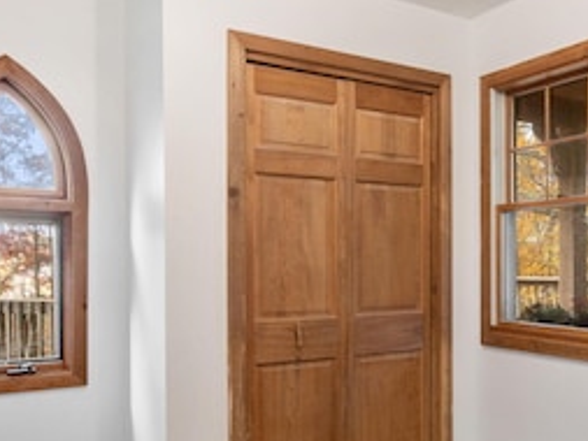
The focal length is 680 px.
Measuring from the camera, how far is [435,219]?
3463 millimetres

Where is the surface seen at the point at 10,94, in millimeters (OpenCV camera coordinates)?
(-1241, -564, 3558)

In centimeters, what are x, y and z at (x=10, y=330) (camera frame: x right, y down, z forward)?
(-127, 53, 352)

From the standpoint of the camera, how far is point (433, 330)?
3.42 metres

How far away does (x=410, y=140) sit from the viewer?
11.3 ft

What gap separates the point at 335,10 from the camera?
3.30 m

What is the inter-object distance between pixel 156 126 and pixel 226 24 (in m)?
0.52

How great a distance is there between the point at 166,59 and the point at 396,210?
4.05 feet

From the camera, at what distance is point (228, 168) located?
303cm

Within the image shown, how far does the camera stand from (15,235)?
11.7ft

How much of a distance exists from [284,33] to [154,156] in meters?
0.79

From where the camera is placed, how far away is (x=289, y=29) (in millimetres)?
3194

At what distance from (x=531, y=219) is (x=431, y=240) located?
530mm

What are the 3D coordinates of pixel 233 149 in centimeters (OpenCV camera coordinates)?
(-23, -29, 304)

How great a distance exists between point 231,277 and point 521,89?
1708 mm

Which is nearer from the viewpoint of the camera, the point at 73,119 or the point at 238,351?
the point at 238,351

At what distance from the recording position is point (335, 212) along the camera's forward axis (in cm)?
326

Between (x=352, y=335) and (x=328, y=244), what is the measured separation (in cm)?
45

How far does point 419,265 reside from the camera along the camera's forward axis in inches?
135

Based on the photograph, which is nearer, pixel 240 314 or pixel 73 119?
pixel 240 314

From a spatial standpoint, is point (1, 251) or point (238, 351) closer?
point (238, 351)
